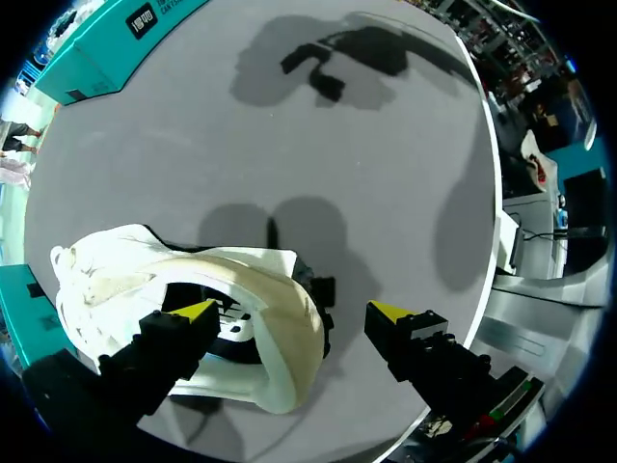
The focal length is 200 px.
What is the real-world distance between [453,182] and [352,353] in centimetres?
23.6

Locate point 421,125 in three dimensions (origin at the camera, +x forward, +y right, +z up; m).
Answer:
(0.199, 0.151, 0.131)

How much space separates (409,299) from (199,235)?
22.2 cm

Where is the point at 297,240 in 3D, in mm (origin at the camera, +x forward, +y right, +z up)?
(179, -4, -9)

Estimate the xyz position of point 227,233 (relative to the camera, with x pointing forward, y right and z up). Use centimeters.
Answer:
(17.3, -6.6, -0.3)

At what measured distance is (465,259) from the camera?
20.1cm

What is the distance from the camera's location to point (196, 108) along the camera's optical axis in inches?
6.74

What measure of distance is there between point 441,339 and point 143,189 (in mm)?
258

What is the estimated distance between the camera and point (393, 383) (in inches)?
7.39

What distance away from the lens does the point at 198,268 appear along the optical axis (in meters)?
0.091

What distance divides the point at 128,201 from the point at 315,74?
25.4 cm

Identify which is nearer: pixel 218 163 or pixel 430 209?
pixel 218 163

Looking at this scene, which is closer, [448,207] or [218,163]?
[218,163]

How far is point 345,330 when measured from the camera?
182 millimetres

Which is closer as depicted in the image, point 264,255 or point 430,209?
point 264,255

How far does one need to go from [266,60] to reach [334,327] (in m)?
0.309

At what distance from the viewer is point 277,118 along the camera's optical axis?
180mm

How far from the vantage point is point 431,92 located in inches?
8.07

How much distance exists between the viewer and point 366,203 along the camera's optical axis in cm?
18.7

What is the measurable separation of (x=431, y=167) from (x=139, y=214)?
32.9 centimetres

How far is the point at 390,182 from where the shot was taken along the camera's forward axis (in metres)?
0.190
